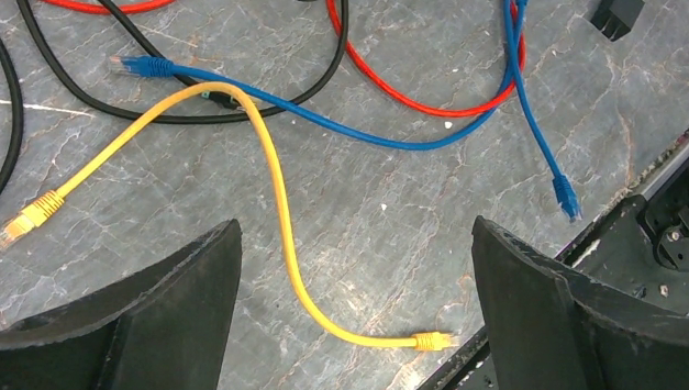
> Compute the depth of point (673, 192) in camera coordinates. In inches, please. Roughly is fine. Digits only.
18
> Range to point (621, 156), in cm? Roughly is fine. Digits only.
46
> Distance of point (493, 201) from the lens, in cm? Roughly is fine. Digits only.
41
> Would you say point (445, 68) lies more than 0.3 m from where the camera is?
Yep.
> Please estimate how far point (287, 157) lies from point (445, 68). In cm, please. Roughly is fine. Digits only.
17
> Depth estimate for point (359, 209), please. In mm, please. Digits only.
372
